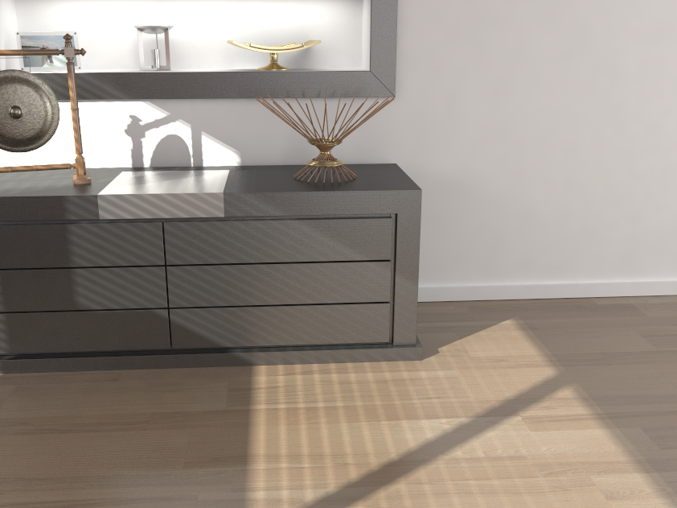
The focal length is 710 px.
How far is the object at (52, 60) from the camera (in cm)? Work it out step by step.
Opposite edges: (17, 47), (79, 46)
Physical size ≈ 24.1 cm
Size in the image = √((79 − 17)² + (47 − 46)²) = 62 px
Depth = focal length × physical size / size in the image = 710 × 24.1 / 62 = 276.0 cm
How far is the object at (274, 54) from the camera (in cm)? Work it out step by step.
Opposite edges: (227, 42), (320, 42)
Physical size ≈ 37.3 cm
Size in the image = 320 − 227 = 93 px
Depth = focal length × physical size / size in the image = 710 × 37.3 / 93 = 284.8 cm
